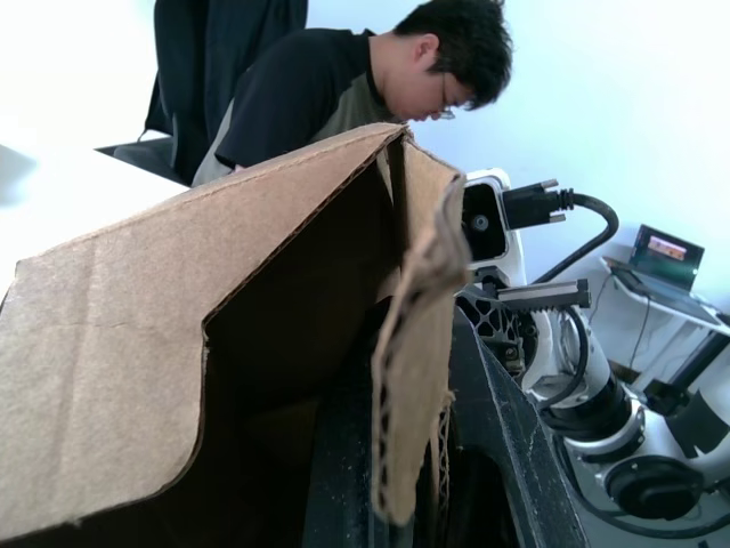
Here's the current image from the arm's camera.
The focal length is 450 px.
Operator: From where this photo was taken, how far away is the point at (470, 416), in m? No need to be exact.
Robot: Somewhere near 0.06 m.
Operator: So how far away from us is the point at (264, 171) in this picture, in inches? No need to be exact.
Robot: About 3 in.
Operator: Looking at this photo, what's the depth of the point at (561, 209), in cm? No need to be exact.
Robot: I'd say 22 cm.
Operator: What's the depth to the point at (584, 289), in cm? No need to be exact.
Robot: That's 19 cm.
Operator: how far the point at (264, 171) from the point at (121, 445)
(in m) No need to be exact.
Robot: Around 0.04 m, point to point.
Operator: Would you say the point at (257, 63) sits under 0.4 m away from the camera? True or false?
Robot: False.
